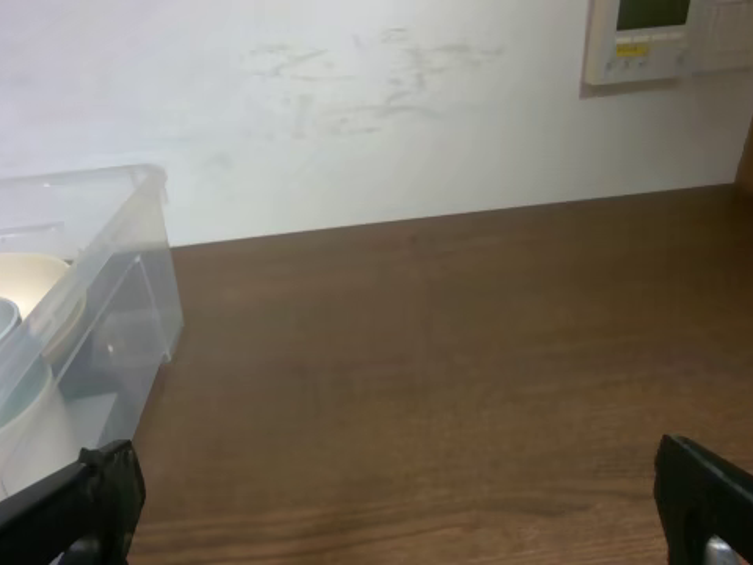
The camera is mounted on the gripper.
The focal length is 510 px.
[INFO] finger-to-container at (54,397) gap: 0.197 meters
